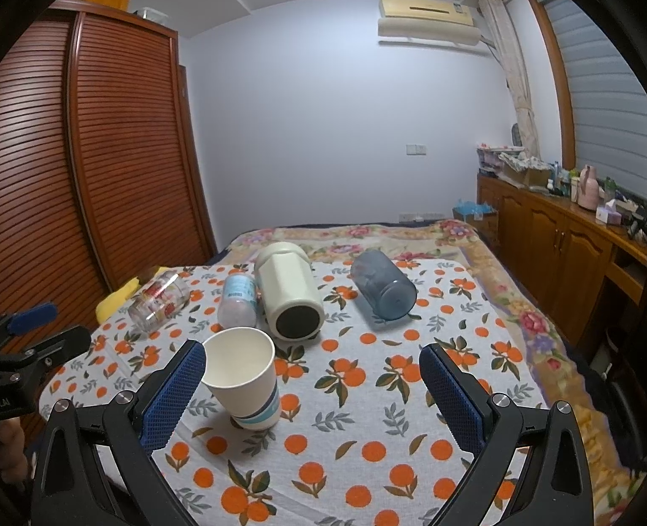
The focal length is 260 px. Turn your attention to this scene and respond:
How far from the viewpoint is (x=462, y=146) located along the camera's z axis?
1898 millimetres

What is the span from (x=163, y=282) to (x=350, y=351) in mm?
319

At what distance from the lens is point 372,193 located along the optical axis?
7.198 feet

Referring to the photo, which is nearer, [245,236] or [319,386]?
[319,386]

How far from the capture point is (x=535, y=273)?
4.029 feet

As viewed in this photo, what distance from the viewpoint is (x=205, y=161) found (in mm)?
2177

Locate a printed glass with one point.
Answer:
(159, 301)

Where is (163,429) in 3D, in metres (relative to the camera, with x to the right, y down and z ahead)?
(-0.052, 0.055, 0.061)

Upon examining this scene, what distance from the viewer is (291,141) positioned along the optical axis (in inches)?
80.87

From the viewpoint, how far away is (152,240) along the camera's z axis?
3.227 feet

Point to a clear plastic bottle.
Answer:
[237, 301]

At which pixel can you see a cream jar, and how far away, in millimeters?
(288, 293), 300 millimeters

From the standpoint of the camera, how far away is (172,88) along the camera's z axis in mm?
1002

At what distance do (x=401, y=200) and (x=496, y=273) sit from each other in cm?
144.8

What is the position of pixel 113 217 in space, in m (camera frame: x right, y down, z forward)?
(-0.806, -0.183, 0.747)

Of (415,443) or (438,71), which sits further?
(438,71)

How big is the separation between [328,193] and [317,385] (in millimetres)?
2114

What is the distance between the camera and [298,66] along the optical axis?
173.6 cm

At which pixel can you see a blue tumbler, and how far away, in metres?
(383,291), 0.323 metres

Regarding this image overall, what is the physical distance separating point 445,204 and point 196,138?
2414 mm

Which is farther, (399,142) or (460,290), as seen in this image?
(399,142)
